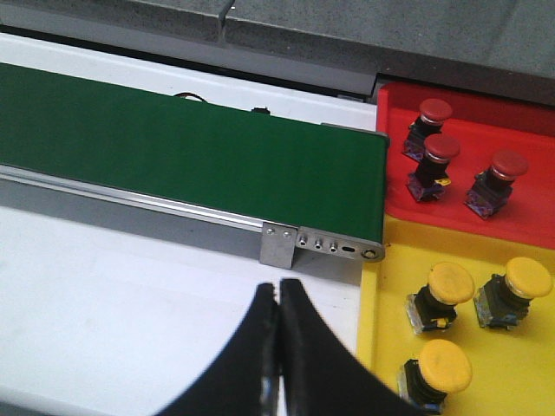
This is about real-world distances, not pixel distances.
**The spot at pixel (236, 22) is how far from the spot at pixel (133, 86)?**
The distance is about 17.3 centimetres.

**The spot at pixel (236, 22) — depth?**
It's about 57.6 centimetres away.

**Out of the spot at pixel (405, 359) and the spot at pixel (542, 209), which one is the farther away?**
The spot at pixel (542, 209) is further away.

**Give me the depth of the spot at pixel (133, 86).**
It's roughly 61.7 centimetres from the lens.

